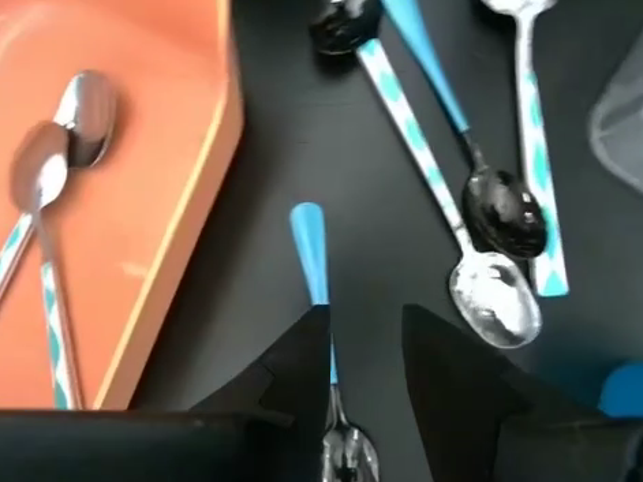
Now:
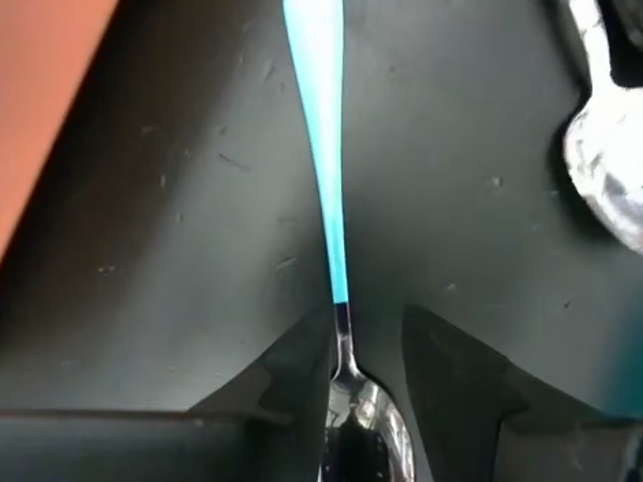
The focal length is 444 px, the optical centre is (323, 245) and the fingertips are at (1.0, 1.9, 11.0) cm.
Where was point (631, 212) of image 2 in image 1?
[483, 322]
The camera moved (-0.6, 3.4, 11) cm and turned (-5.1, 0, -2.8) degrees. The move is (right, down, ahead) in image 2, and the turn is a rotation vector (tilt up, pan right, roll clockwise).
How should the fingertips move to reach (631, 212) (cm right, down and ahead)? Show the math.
In image 1: (483, 322)
Lens distortion: small
Without the rotation = (483, 322) rotated by (5.1, 0, 2.8) degrees = (478, 289)
Parallax in x = 478 - 631 = -153 px
Pixels from centre = 478 - 323 = 155 px
Depth = (focal length * move right - pixels from centre * move ahead) / parallax = (444 * (-0.6) - 155 * 11) / (-153) = (-266.4 - 1705) / (-153) = -1971.4 / (-153) = 12.9 cm
Right of the camera ~ 9.1 cm
Down from the camera ~ -1.0 cm
Offset = (right, down, depth) - fingertips = (9.1, -1.0, 12.9) - (1.0, 1.9, 11.0) = (8.1, -2.9, 1.9) cm
Between the fingers? no
